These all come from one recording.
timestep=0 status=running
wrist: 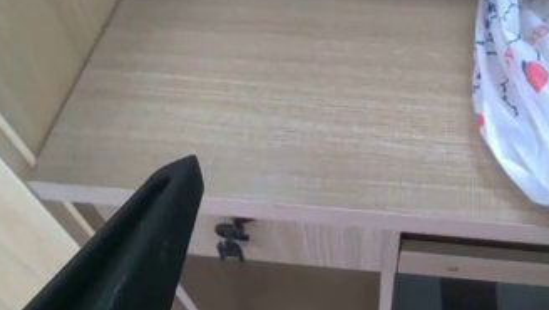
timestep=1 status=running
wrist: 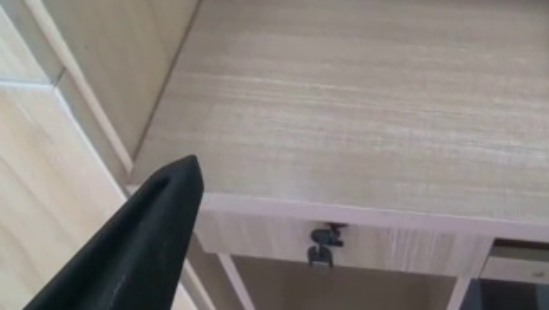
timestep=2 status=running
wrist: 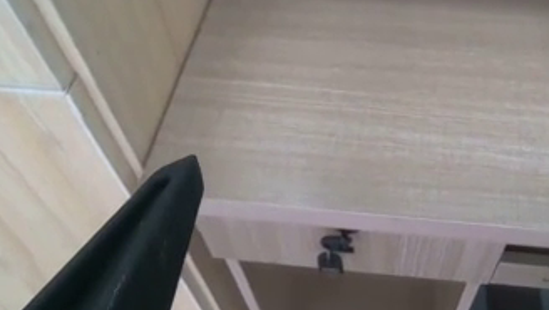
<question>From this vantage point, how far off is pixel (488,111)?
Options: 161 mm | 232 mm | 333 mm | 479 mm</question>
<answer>479 mm</answer>
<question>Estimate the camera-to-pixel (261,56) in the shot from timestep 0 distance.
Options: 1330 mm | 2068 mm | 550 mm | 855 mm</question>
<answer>550 mm</answer>
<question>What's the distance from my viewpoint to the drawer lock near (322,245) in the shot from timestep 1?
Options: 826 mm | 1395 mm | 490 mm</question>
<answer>490 mm</answer>
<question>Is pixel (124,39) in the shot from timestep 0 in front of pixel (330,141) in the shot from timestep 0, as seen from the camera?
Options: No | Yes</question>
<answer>No</answer>
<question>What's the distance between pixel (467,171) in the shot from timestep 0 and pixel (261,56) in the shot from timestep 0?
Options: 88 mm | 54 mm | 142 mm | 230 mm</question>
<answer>230 mm</answer>
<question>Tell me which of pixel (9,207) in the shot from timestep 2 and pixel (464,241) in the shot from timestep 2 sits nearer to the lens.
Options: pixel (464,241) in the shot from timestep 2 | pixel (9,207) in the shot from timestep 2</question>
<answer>pixel (464,241) in the shot from timestep 2</answer>
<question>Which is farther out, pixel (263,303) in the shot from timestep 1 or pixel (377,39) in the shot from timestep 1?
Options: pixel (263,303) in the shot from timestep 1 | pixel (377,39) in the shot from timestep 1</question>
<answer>pixel (263,303) in the shot from timestep 1</answer>
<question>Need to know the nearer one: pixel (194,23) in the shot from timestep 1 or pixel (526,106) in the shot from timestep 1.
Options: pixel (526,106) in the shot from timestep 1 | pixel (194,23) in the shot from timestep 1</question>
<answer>pixel (526,106) in the shot from timestep 1</answer>
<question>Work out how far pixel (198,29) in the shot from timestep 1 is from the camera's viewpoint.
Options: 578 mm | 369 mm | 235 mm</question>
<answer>578 mm</answer>
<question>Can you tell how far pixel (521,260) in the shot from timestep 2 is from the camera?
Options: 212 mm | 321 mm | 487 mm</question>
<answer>487 mm</answer>
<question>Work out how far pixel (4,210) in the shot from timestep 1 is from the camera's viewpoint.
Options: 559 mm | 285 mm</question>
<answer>559 mm</answer>
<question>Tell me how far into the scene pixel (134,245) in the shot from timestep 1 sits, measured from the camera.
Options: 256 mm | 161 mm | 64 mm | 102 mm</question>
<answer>102 mm</answer>
